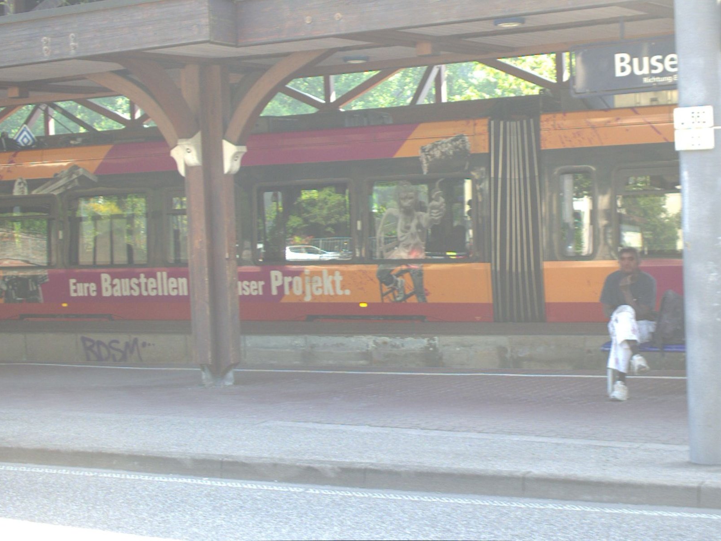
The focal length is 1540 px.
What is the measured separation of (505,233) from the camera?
2197 centimetres

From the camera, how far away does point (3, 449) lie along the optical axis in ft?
34.5

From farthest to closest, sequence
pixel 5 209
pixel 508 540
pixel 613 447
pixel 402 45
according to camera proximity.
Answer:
pixel 5 209 > pixel 402 45 > pixel 613 447 > pixel 508 540

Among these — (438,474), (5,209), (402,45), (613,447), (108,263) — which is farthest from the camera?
(5,209)

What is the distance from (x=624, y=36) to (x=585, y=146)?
799 cm

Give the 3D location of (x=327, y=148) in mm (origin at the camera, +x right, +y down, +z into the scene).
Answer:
(-501, -1850, 23514)

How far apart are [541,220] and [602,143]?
1416mm

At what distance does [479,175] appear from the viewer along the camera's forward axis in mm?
22112

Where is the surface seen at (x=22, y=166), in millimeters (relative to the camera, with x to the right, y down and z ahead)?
(-5895, -1801, 26938)

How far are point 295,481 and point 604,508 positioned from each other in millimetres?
1963

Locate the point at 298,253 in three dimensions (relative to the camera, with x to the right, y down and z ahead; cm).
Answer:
(-106, -29, 2641)

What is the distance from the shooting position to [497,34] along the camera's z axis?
41.6ft

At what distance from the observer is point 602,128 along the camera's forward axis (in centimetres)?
2113

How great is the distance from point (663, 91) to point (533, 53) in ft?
8.01

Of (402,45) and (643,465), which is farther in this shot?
(402,45)

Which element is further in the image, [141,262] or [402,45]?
[141,262]

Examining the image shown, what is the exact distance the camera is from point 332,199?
2618 centimetres

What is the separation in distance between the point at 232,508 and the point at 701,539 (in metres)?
2.64

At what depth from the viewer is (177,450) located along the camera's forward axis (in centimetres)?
1053

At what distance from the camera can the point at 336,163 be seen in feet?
76.9

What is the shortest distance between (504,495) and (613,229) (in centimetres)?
1273

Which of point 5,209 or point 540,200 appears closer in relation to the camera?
point 540,200

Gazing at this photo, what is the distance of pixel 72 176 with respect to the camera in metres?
26.2
